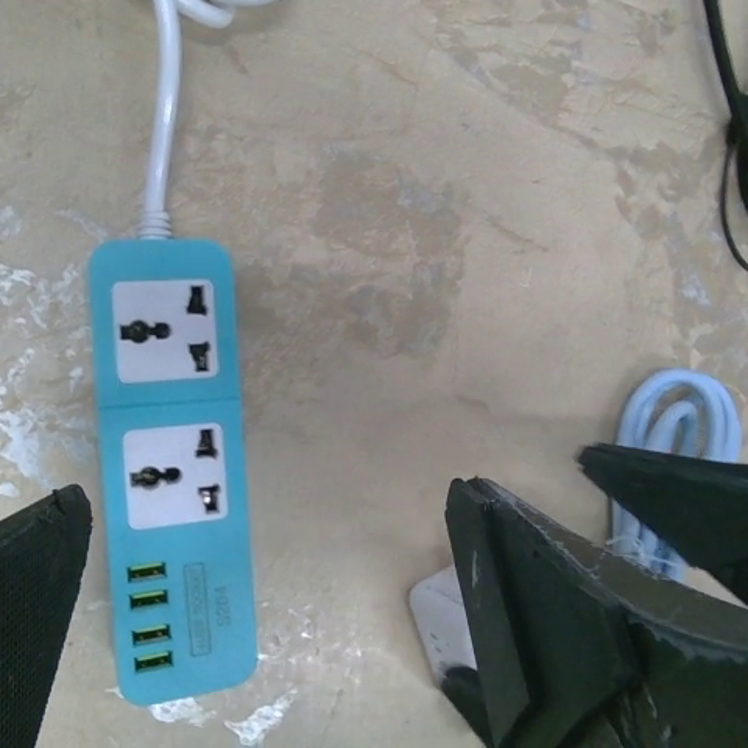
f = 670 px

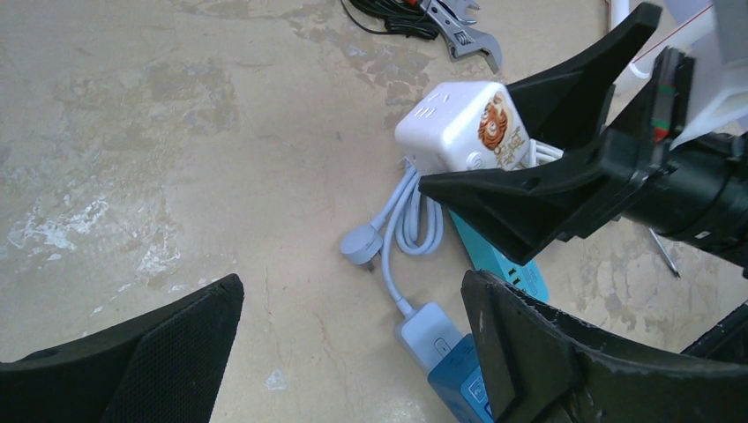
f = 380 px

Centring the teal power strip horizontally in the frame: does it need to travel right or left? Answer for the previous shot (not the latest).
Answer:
right
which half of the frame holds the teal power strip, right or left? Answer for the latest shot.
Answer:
right
